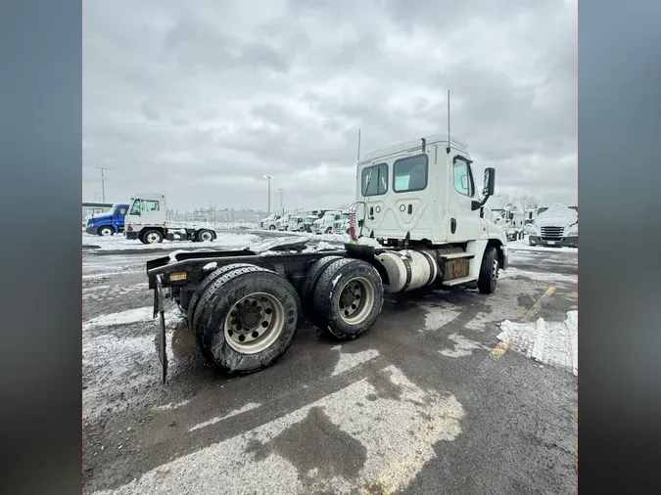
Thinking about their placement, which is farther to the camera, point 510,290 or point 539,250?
point 539,250

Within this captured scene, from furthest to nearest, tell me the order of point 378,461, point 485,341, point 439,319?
point 439,319 > point 485,341 > point 378,461

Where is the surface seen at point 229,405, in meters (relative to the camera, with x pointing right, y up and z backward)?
(-0.86, -1.35, -2.45)

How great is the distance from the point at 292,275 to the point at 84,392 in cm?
236

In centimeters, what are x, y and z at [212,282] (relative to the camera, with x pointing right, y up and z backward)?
(-118, -35, -288)

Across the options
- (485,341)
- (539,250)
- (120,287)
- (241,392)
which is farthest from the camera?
(539,250)

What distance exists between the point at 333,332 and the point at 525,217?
34.1 metres

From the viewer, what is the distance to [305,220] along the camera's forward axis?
35.8 m

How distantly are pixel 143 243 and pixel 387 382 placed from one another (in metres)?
20.1

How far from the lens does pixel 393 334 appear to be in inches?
160

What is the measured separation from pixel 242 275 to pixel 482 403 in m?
2.47

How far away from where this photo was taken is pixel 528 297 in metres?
6.21

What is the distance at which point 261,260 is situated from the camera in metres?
3.57

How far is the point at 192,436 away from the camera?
2.10 metres

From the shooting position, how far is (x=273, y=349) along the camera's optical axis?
3.05 meters

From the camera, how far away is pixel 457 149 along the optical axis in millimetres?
5453

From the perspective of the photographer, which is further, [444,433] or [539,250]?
[539,250]

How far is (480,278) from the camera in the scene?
6.46 meters

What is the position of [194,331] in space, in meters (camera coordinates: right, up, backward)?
(-1.30, -0.80, -2.75)

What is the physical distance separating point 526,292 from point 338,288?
5457 millimetres

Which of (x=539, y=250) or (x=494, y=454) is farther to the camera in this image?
(x=539, y=250)

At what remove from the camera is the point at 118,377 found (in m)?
2.88

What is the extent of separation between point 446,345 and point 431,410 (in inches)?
57.3
